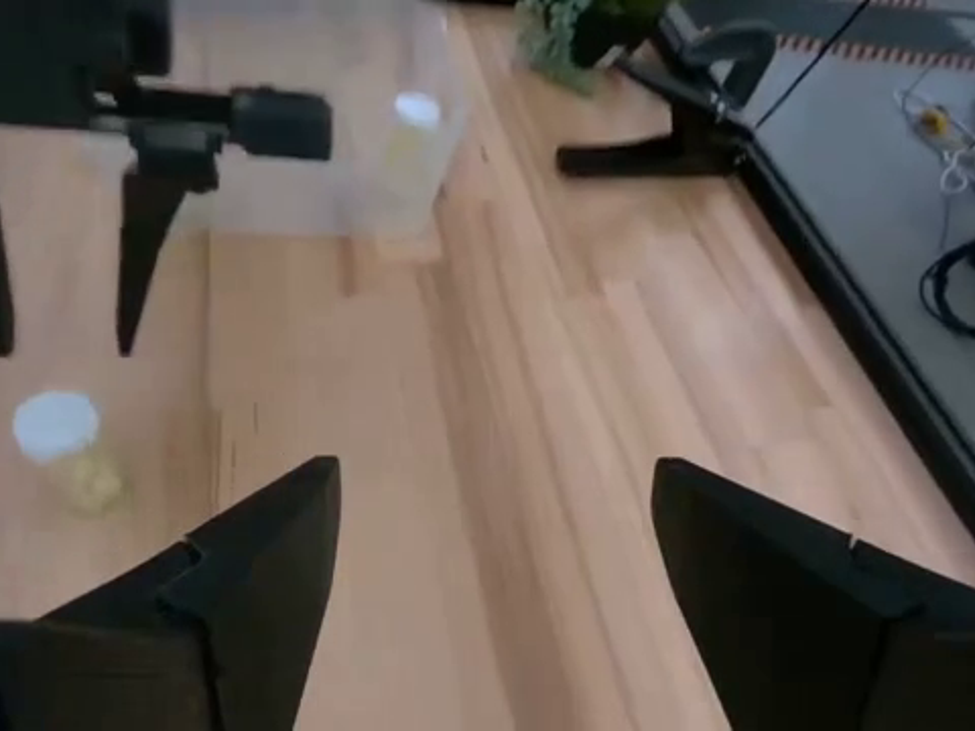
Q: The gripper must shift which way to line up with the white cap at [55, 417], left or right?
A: Left.
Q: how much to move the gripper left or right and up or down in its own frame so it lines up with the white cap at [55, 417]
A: 5.9 inches left; 1.7 inches down.
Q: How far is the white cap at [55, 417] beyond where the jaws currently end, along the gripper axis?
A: Approximately 4.6 inches.
